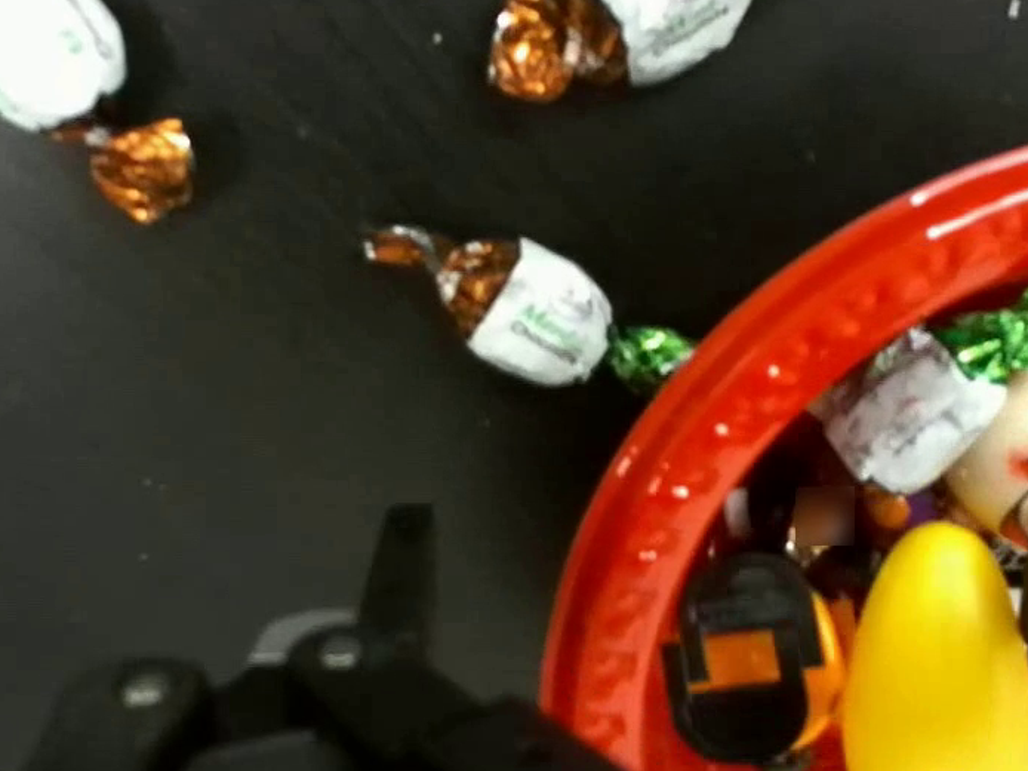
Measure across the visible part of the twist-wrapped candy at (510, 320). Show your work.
Actual span: about 2.1 cm
Edges: (484, 359), (556, 254)
Span in pixels = sqrt((556 - 484)^2 + (359 - 254)^2) = 127 px
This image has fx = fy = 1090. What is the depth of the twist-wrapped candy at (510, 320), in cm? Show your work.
Depth = focal length * actual span / span in pixels = 1090 * 2.1 / 127 = 18.0 cm
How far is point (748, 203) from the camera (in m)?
0.194
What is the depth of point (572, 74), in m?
0.169
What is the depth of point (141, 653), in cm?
21.1
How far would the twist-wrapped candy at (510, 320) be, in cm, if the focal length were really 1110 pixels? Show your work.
Depth = focal length * actual span / span in pixels = 1110 * 2.1 / 127 = 18.4 cm
